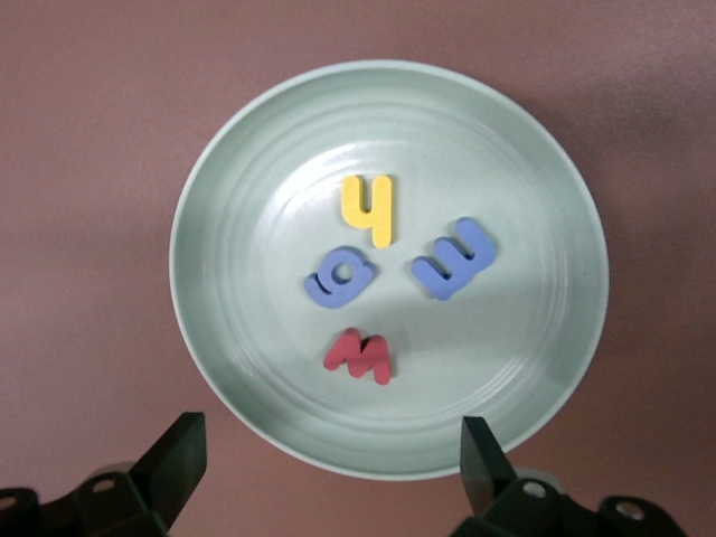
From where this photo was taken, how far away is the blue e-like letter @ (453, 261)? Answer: Around 203 millimeters.
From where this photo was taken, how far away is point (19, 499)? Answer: Around 98 millimeters.
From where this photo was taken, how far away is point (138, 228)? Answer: Around 236 millimeters.
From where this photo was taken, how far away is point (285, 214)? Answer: Around 216 millimeters.
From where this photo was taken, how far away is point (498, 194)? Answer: Around 197 millimeters.
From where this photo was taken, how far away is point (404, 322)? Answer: Around 223 millimeters.
